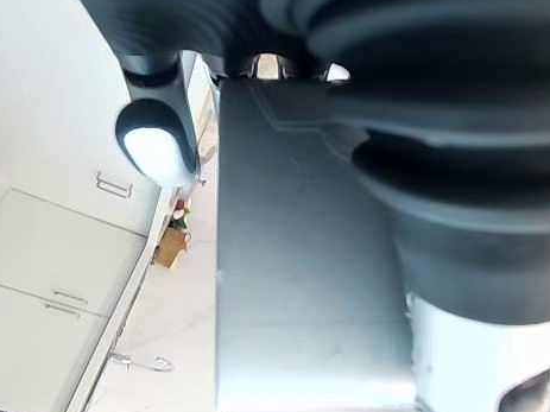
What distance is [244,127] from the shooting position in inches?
3.27

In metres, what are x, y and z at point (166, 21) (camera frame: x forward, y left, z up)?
(0.076, 0.022, 0.039)

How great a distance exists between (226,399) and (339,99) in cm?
6.6

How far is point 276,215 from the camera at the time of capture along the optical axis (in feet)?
0.254

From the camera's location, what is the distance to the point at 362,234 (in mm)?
75

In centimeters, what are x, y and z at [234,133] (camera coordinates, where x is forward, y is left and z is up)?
(8.3, 0.9, 1.7)

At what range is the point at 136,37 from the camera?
0.081 m

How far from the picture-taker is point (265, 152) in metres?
0.081

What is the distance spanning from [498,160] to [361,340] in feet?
0.143

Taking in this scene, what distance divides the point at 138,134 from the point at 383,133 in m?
0.066

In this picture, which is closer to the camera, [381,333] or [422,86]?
[422,86]

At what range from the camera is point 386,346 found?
0.234 ft

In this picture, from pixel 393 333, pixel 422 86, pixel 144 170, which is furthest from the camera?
pixel 144 170

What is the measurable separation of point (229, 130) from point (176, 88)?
2.8cm

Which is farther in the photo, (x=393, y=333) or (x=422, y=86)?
(x=393, y=333)

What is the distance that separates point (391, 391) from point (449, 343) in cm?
1.9

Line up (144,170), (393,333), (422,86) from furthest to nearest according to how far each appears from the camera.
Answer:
(144,170) > (393,333) > (422,86)

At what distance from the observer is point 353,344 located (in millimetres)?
73

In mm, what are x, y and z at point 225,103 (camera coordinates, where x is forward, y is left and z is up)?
(86, 12, 24)

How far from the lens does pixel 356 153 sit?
66 millimetres

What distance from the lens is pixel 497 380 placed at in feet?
0.198
